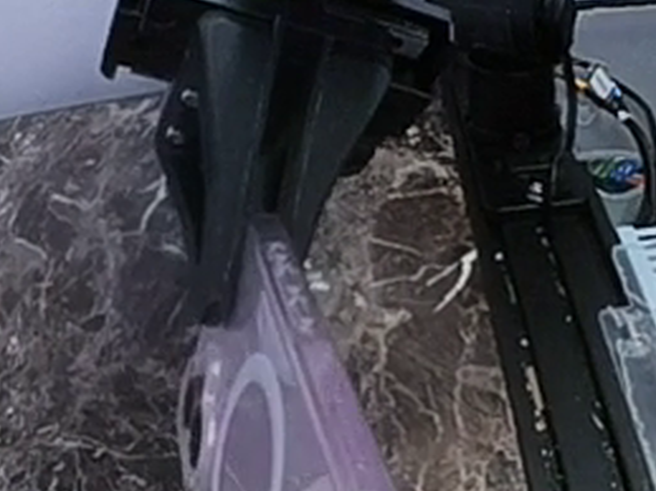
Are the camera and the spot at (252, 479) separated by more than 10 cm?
yes
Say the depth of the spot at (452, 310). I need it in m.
0.493 m
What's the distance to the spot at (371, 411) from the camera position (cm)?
44.4 cm
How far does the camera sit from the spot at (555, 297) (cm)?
49.0 cm
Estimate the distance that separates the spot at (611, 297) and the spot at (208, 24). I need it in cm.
33.2 cm
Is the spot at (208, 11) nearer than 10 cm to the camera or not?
no
